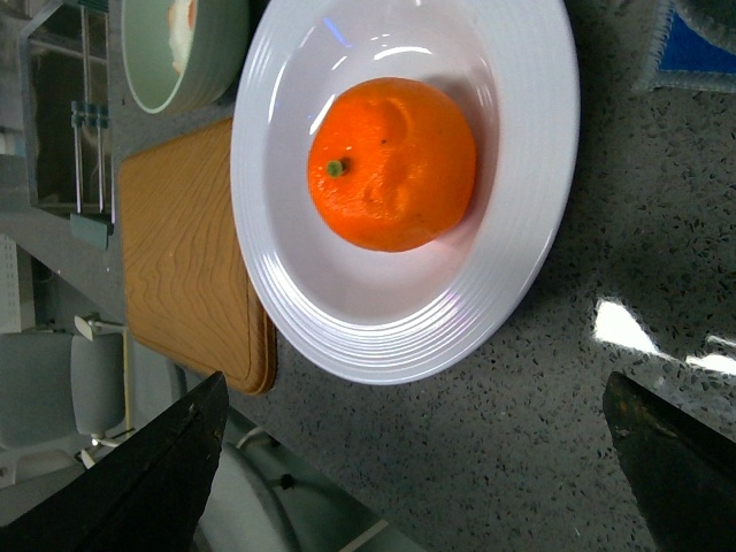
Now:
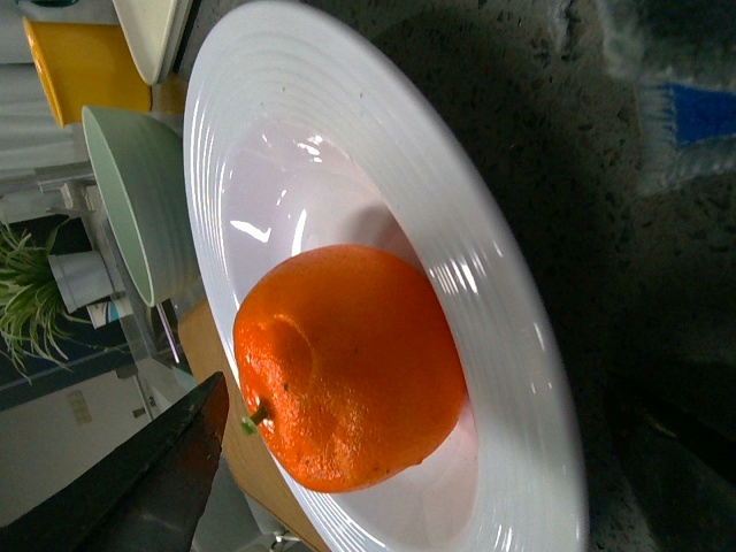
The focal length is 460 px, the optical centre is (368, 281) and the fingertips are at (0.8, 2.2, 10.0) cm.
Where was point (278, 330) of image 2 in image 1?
[388, 107]
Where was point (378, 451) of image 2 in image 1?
[426, 203]
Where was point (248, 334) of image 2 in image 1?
[355, 107]
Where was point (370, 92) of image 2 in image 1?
out of view
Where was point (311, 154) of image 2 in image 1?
[417, 18]
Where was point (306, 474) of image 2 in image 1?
[357, 213]
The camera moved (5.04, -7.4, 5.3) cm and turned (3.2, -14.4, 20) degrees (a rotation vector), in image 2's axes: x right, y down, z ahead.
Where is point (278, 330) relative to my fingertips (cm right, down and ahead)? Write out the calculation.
In image 1: (388, 107)
Lens distortion: small
Corrected for the turn = (388, 107) rotated by (-3.2, 14.4, -20) degrees = (445, 115)
Shift in y = 115 - 330 = -215 px
Pixels from centre = 115 - 281 = -166 px
Depth = (focal length * move down - pixels from centre * move ahead) / shift = (460 * (-7.4) - (-166) * 5.3) / (-215) = (-3404 - (-879.8)) / (-215) = -2524.2 / (-215) = 11.7 cm
Right of the camera = (x - centre x) * depth / focal length = (278 - 368) * 11.7 / 460 = -2.3 cm
Down from the camera = (y - centre y) * depth / focal length = (330 - 281) * 11.7 / 460 = 1.2 cm
From the fingertips = (right, down, depth) - fingertips = (-2.3, 1.2, 11.7) - (0.8, 2.2, 10.0) = (-3.1, -1.0, 1.7) cm
If I closed now, would that point be between the fingertips? no
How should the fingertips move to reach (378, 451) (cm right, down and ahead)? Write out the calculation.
In image 1: (426, 203)
Lens distortion: small
Corrected for the turn = (426, 203) rotated by (-3.2, 14.4, -20) degrees = (518, 189)
Shift in y = 189 - 451 = -262 px
Pixels from centre = 189 - 281 = -92 px
Depth = (focal length * move down - pixels from centre * move ahead) / shift = (460 * (-7.4) - (-92) * 5.3) / (-262) = (-3404 - (-487.6)) / (-262) = -2916.4 / (-262) = 11.1 cm
Right of the camera = (x - centre x) * depth / focal length = (378 - 368) * 11.1 / 460 = 0.2 cm
Down from the camera = (y - centre y) * depth / focal length = (451 - 281) * 11.1 / 460 = 4.1 cm
From the fingertips = (right, down, depth) - fingertips = (0.2, 4.1, 11.1) - (0.8, 2.2, 10.0) = (-0.6, 1.9, 1.1) cm
If I closed now, would that point be between the fingertips? no
